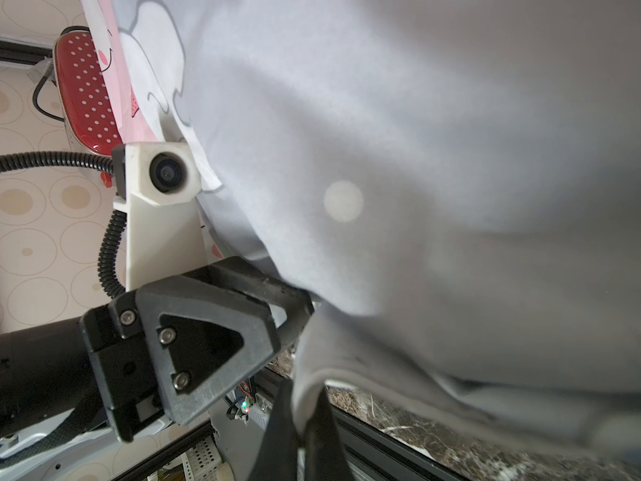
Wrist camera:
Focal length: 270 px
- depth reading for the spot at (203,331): 139 millimetres
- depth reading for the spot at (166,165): 148 millimetres
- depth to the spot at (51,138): 614 millimetres
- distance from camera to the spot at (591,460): 166 millimetres
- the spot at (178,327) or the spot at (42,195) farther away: the spot at (42,195)
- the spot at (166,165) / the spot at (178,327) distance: 85 millimetres
